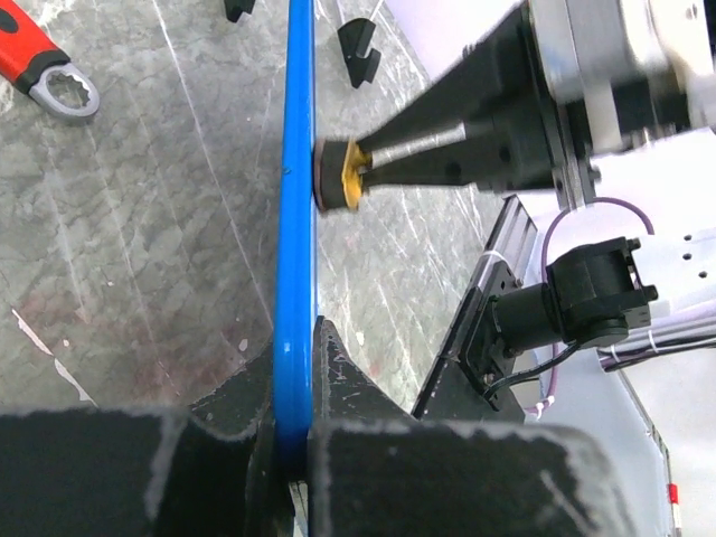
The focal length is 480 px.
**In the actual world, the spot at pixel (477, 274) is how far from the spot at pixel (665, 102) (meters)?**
0.435

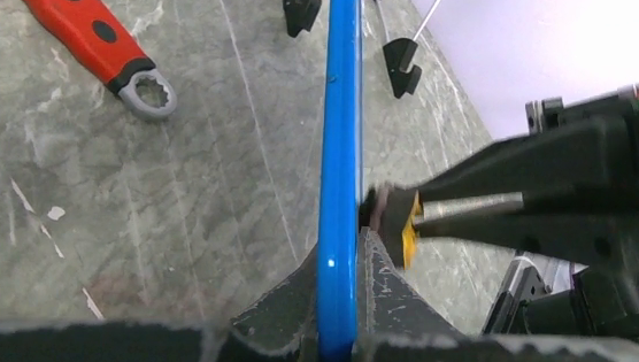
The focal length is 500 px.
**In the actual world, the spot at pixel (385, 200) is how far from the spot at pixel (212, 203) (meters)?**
0.136

